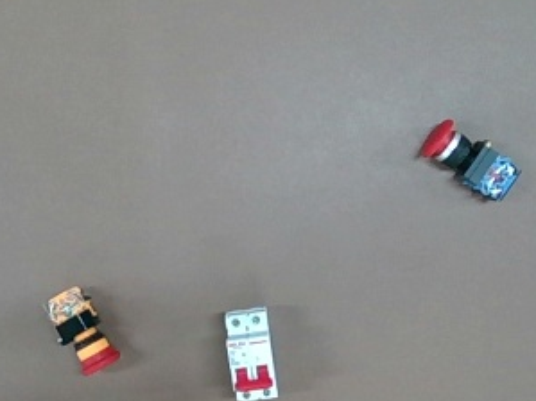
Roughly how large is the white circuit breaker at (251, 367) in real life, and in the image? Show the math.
Actual span ≈ 7.6 cm
Endpoints: (243, 311), (257, 399)
Apparent span = √((257 - 243)² + (399 - 311)²) = 89 px
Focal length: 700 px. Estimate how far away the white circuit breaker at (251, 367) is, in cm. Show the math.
Depth = focal length · actual span / apparent span = 700 · 7.6 / 89 = 59.8 cm
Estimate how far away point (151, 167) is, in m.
0.626
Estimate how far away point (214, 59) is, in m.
0.613
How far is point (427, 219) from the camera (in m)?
0.621
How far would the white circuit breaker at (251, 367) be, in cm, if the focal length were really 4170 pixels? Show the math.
Depth = focal length · actual span / apparent span = 4170 · 7.6 / 89 = 356.1 cm
